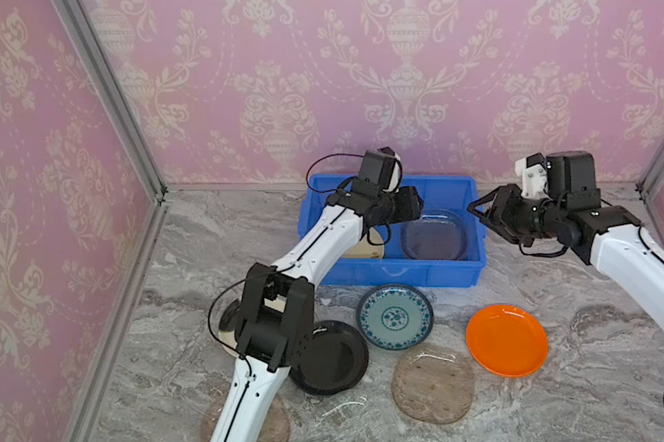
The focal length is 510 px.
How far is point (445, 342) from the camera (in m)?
0.974
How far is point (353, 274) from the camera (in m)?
1.031
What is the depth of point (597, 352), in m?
0.962
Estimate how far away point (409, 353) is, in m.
0.948
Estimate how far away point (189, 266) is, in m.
1.096
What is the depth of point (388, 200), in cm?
94.8
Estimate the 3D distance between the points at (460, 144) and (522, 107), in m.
0.160
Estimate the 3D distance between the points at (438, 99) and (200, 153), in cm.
56.4
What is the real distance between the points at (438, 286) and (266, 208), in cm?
44.5
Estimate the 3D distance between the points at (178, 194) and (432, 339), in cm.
70.9
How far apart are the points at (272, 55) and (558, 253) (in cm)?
66.1
